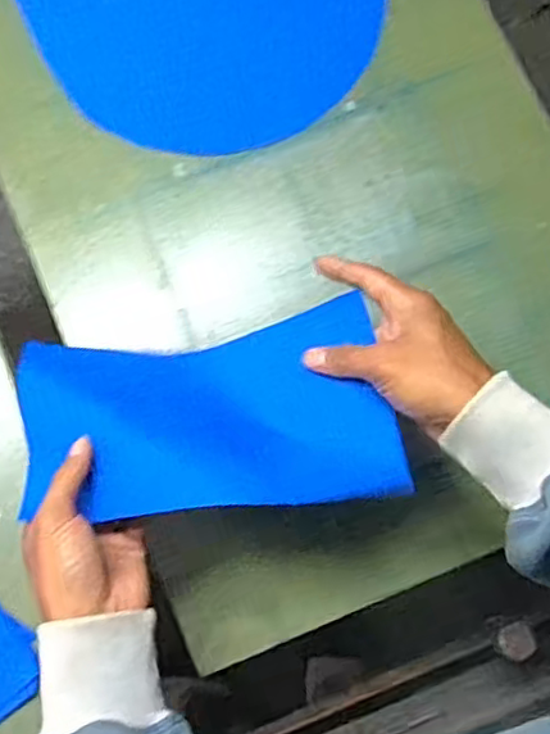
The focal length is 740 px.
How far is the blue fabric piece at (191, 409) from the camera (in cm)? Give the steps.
Opposite edges: (27, 462), (398, 419)
Physical size ≈ 24.4 cm
Size in pixels = √((398 − 27)² + (462 − 419)²) = 373 px
Distance from the camera = focal length × physical size / size in pixels = 740 × 24.4 / 373 = 48.4 cm
